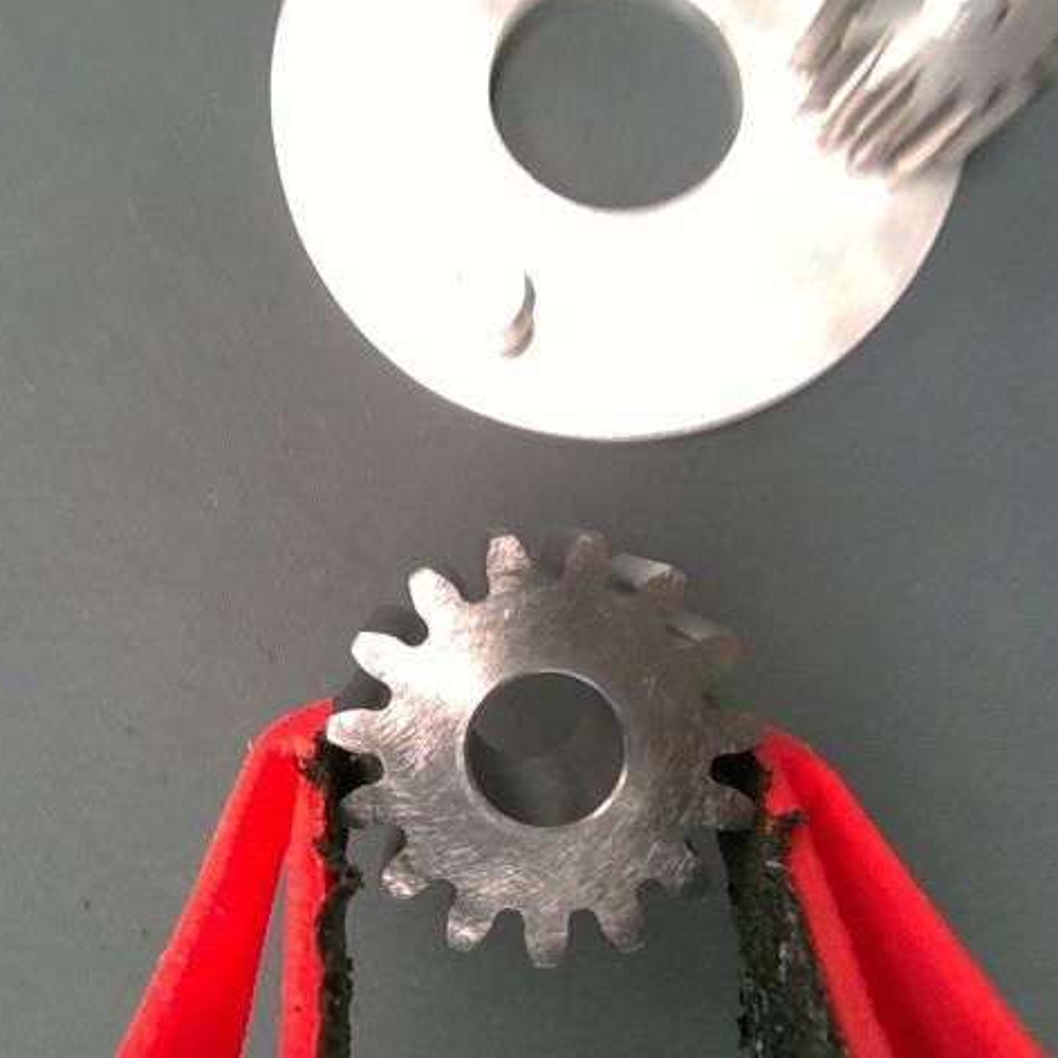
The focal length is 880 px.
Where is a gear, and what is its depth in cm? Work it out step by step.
Location: (595, 619)
Edge pixels: (403, 898), (682, 586)
Apparent span = √((682 - 403)² + (898 - 586)²) = 419 px
Actual span ≈ 3.9 cm
Depth = focal length × actual span / apparent span = 880 × 3.9 / 419 = 8.2 cm
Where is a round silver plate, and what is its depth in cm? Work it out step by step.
Location: (559, 317)
Edge pixels: (292, 210), (944, 210)
Apparent span = 944 - 292 = 652 px
Actual span ≈ 12.5 cm
Depth = focal length × actual span / apparent span = 880 × 12.5 / 652 = 16.9 cm
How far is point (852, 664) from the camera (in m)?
0.169
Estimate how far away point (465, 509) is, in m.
0.172
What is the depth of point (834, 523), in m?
0.170
